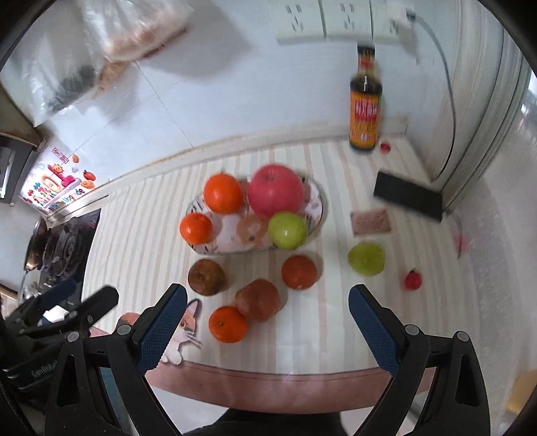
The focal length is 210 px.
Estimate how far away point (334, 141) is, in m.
0.446
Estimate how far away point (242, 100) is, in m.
0.371
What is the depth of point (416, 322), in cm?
24.9
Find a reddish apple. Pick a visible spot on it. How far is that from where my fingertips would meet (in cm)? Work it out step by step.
Where the fingertips would meet: at (270, 285), depth ≈ 12.9 cm
Reddish apple: at (275, 189), depth ≈ 31.8 cm
Ahead = object depth − fingertip depth = 31.8 − 12.9 = 18.9 cm
Right of the fingertips ≈ 0.8 cm
Down from the fingertips ≈ -9.5 cm
Straight-line distance = √(ahead² + right² + down²) = √(18.9² + 0.8² + (-9.5)²) = 21.2 cm
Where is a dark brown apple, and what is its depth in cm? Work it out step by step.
Position in the image: (205, 274)
Edges: (193, 264), (220, 291)
Apparent span = √((220 − 193)² + (291 − 264)²) = 38 px
Physical span ≈ 6.2 cm
Distance = focal length × physical span ÷ apparent span = 210 × 6.2 ÷ 38 = 34.3 cm
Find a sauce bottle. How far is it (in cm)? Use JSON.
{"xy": [366, 88], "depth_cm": 27.6}
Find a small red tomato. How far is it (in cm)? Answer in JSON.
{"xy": [412, 280], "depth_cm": 26.4}
